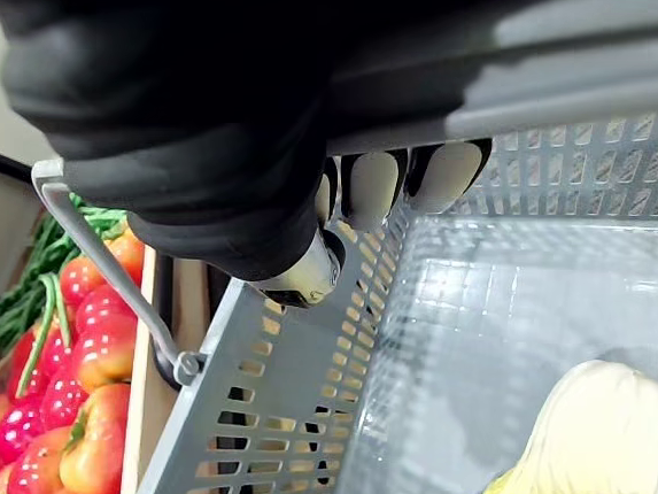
Out of the point at (254, 470) and the point at (481, 44), the one further from the camera is the point at (254, 470).
The z-distance from the camera to the point at (307, 491) is 25 cm.
The point at (371, 193) appears at a camera distance of 10 cm.
Of the point at (92, 458) and the point at (201, 437), the one farther from the camera is the point at (92, 458).
Measured from the camera, the point at (463, 210) is 33 cm away.
The estimated distance from the point at (307, 491) to the point at (92, 458) is 17 cm.
